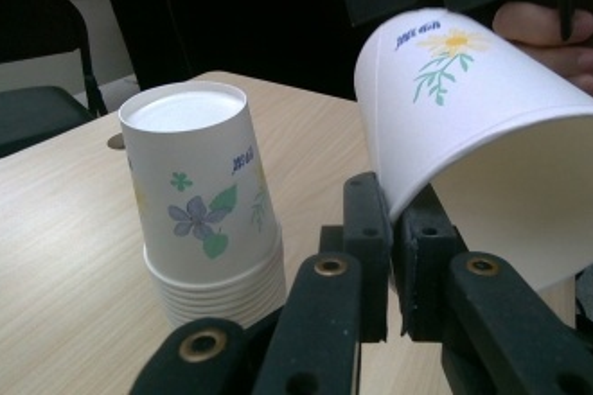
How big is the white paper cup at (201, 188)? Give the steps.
True span ≈ 9.9 cm
Edge pixels: (178, 84), (222, 282)
Apparent span = √((222 - 178)² + (282 - 84)²) = 203 px
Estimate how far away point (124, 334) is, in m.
0.273
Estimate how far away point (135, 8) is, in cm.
130.9
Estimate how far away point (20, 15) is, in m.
0.805
